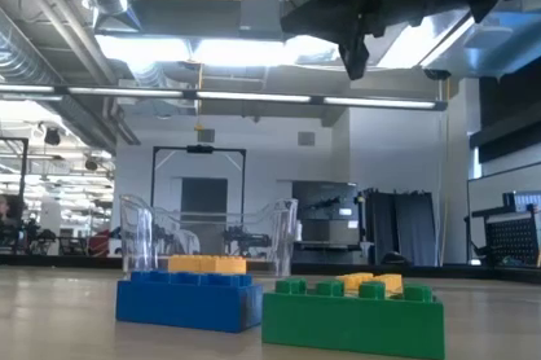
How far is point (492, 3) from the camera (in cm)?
42.0
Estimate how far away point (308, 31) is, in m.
0.447
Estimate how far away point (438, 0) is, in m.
0.430
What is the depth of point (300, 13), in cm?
44.1
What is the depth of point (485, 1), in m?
0.427
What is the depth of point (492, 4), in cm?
42.0
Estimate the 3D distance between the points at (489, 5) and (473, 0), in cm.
2.1
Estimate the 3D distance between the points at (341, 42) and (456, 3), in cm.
12.0
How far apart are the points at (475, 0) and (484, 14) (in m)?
0.018
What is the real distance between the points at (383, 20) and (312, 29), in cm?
7.2
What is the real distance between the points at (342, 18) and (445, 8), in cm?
11.4
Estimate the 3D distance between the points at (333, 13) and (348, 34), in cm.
3.2
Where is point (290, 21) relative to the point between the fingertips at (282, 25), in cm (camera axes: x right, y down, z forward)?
0.7, -0.1, -0.8
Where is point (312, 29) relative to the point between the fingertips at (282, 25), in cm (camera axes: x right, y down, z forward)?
3.1, 0.6, -0.5
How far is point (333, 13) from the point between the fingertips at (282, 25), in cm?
5.5
